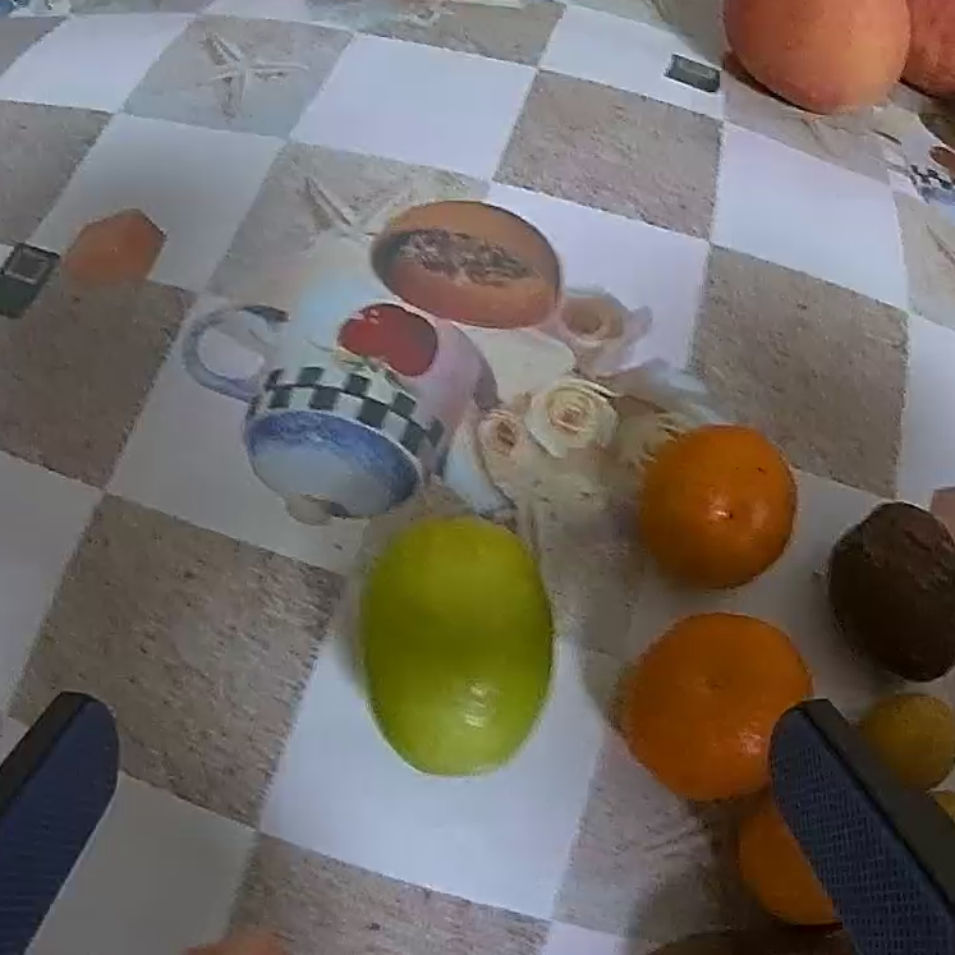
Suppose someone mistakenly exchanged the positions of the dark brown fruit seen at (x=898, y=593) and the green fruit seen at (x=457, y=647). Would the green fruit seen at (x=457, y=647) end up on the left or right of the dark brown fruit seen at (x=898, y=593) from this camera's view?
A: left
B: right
B
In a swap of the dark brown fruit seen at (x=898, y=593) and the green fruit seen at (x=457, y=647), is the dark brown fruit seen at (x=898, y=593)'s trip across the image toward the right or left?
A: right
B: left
B
